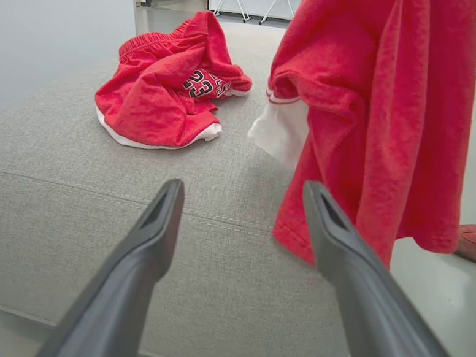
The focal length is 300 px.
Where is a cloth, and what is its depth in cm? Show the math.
Pixel: (176, 73)
Edges: (97, 117), (233, 64)
Apparent size = sqrt((233 - 97)^2 + (117 - 64)^2) = 146 px
True size ≈ 17.4 cm
Distance from the camera = focal length * true size / apparent size = 300 * 17.4 / 146 = 35.8 cm
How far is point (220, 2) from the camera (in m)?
3.56
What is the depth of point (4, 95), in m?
0.69
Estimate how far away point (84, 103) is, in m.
0.38
